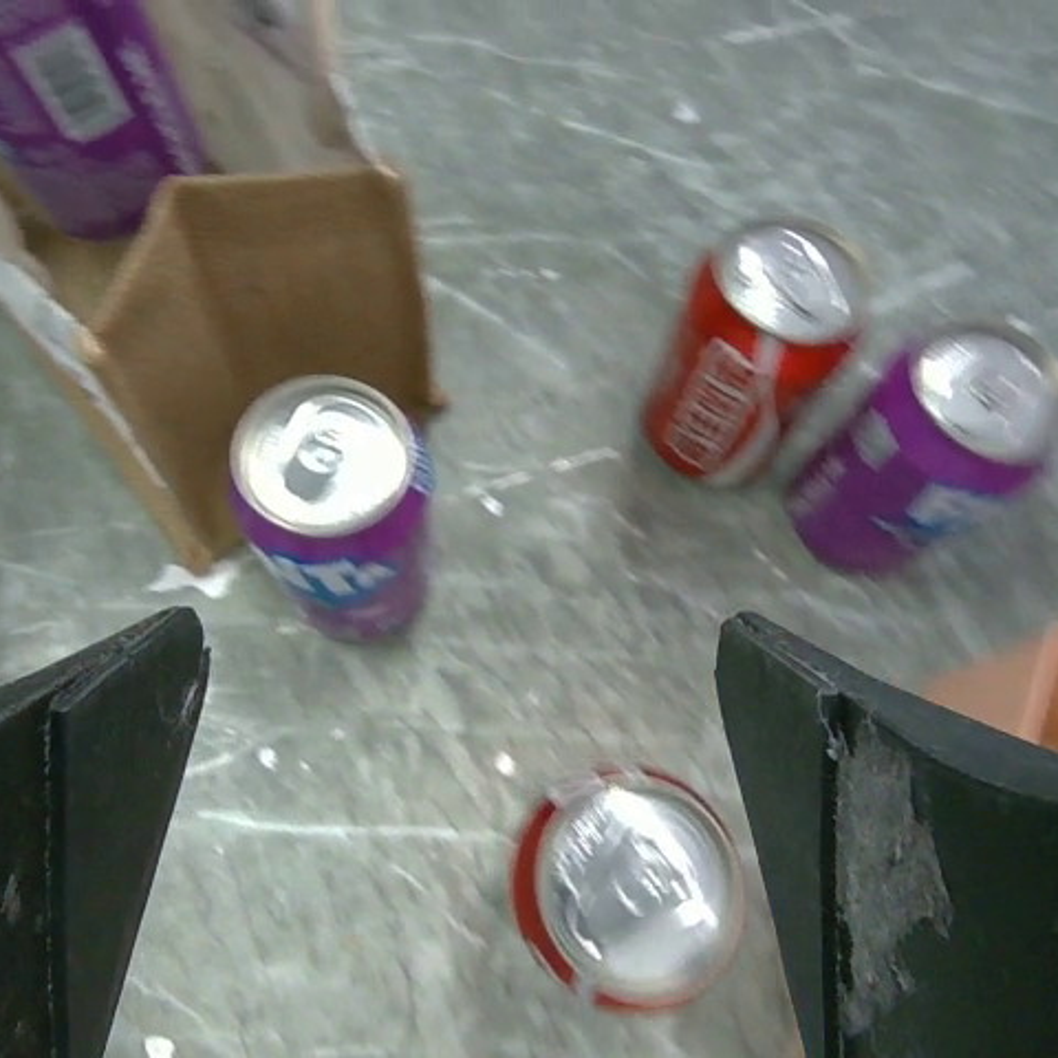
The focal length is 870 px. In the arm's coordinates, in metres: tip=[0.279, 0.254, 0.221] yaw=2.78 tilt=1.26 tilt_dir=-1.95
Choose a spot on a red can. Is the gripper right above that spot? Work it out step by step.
Red can: pixel (629, 889)
Going straight down, the gripper lands at: (463, 762)
Error right in the image ≈ 0.044 m
Error up in the image ≈ -0.045 m
Image right, in the arm's axes = (cos(yaw), sin(yaw)) = (cos(2.78), sin(2.78)) = (-0.935, 0.354)
Image up, in the arm's axes = (-sin(yaw), cos(yaw)) = (-0.354, -0.935)
Move = error right × image right + error up × image up = 0.044 × (-0.935, 0.354) + (-0.045) × (-0.354, -0.935) = (-0.025, 0.058) m
Goal = tip + move = (0.279, 0.254) + (-0.025, 0.058) = (0.254, 0.312) m
Length of the move = √((-0.025)² + 0.058²) = 0.063 m
Lined up (within 0.02 m)? 0.063 ≥ 0.02, so no
